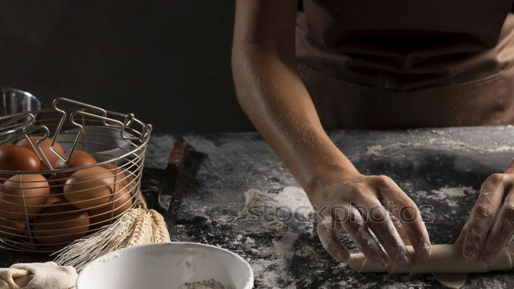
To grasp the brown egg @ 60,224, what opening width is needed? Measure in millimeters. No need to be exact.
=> 43 mm
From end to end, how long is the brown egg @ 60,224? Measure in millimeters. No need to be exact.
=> 60 mm
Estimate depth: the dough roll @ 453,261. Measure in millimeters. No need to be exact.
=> 941 mm
